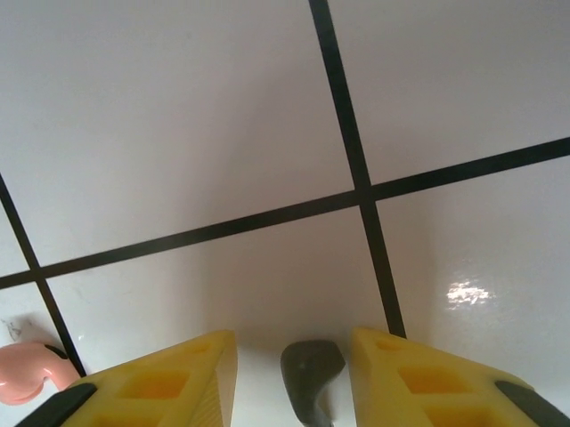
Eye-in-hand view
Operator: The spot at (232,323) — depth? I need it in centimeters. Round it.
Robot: 10cm
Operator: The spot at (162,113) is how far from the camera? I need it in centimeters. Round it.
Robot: 9cm
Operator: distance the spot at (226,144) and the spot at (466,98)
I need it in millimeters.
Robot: 56mm
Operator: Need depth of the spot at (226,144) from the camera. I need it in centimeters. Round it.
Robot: 9cm
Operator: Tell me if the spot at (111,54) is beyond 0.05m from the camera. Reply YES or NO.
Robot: YES
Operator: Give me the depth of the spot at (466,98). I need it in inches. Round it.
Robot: 3in
